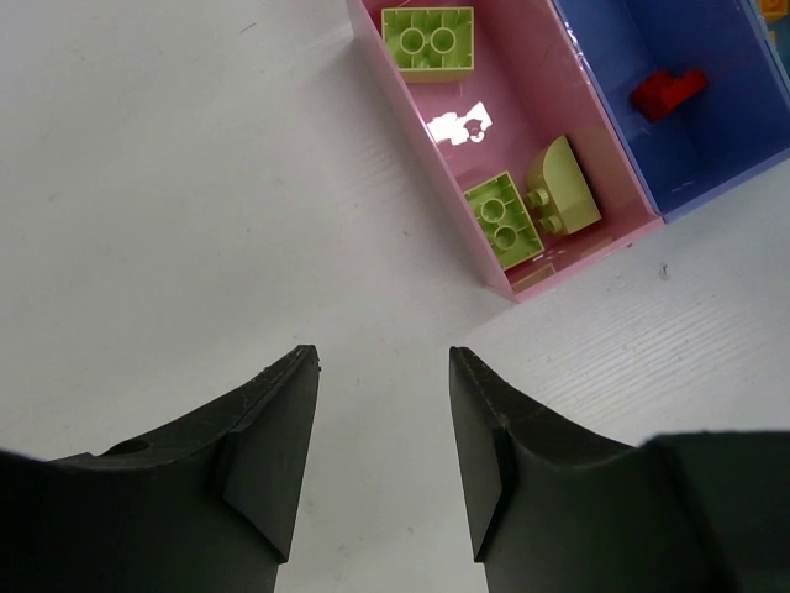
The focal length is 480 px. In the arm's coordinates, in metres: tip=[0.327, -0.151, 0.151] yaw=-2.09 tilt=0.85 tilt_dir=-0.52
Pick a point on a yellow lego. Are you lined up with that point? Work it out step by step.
Yellow lego: pixel (561, 197)
Spot straight below the gripper: (390, 320)
Offset right in the picture ≈ 0.088 m
Offset up in the picture ≈ 0.065 m
Picture right, in the arm's axes = (cos(yaw), sin(yaw)) = (cos(-2.09), sin(-2.09)) = (-0.496, -0.868)
Picture up, in the arm's axes = (-sin(yaw), cos(yaw)) = (0.868, -0.496)
Move = offset right · picture right + offset up · picture up = 0.088 · (-0.496, -0.868) + 0.065 · (0.868, -0.496) = (0.013, -0.109) m
New position = tip + move = (0.327, -0.151) + (0.013, -0.109) = (0.340, -0.260) m
Distance to move = √(0.013² + (-0.109)²) = 0.110 m
Lined up (within 0.02 m)? 0.110 ≥ 0.02, so no
